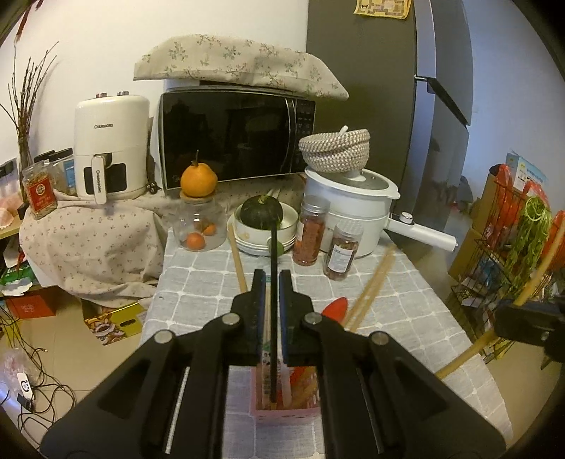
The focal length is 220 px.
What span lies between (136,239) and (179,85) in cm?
39.3

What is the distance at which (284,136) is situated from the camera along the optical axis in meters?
0.589

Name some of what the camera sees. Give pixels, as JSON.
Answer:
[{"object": "black chopstick", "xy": [274, 318]}, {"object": "pink holder", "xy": [286, 411]}]

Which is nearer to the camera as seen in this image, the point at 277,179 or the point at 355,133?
the point at 355,133

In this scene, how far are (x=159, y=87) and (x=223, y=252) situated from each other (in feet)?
2.060

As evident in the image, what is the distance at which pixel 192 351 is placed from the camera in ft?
0.204

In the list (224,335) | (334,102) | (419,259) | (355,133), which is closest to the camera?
(224,335)

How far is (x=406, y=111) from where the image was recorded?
50.3 centimetres

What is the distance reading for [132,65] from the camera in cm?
48.9

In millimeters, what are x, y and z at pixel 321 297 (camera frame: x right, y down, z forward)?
(92, 143, 389)

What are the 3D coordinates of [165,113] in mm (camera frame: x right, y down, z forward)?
(-244, -246, 402)

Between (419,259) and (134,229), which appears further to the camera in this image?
(419,259)

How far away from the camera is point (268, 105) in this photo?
0.520m

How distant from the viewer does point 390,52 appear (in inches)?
18.19

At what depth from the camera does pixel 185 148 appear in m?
0.469

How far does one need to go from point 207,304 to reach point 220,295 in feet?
0.105

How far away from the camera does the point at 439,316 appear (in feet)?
1.056

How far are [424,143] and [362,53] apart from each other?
15.85 inches
